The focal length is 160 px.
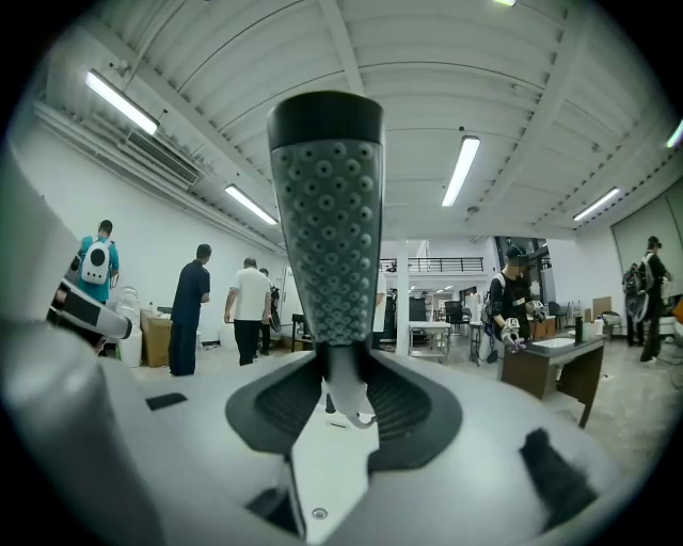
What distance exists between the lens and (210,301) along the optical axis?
2.816m

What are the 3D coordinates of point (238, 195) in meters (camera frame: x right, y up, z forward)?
(-1.621, 1.162, 2.050)

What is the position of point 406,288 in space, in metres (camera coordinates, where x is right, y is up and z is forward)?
(1.171, -0.316, 2.987)

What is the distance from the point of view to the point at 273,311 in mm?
2934

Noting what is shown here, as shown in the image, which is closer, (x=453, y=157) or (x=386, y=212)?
(x=453, y=157)

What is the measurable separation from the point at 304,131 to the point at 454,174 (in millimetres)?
2269

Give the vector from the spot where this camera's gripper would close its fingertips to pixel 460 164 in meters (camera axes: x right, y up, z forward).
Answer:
(1.287, 1.250, 1.260)

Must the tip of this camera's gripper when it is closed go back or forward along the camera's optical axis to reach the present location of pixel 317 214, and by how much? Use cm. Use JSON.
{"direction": "back", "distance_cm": 5.8}

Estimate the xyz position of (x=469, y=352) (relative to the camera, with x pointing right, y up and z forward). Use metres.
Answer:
(2.611, -1.700, 2.700)

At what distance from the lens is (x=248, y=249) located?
378.4 centimetres

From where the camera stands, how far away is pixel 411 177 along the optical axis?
209.4cm

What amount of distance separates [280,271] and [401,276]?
3.754 m

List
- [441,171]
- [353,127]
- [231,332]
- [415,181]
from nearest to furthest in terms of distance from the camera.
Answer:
[353,127], [441,171], [415,181], [231,332]

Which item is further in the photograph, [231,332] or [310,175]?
[231,332]

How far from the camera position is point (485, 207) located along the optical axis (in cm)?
222.3

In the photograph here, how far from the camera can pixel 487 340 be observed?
7.189 feet

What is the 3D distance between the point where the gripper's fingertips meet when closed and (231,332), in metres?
3.746

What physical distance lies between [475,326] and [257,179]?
14.796 ft

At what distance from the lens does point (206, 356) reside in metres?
2.101

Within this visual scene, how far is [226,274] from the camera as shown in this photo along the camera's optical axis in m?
3.224

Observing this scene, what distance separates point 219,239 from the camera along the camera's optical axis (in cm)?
300.1

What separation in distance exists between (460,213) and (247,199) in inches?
154.45

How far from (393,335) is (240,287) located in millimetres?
2958

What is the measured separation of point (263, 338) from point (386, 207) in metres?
3.426

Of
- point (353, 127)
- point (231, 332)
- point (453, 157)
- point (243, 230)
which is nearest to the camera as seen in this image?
point (353, 127)

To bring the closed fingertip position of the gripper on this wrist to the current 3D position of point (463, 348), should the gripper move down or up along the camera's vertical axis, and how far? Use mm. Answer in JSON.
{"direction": "down", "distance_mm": 1586}
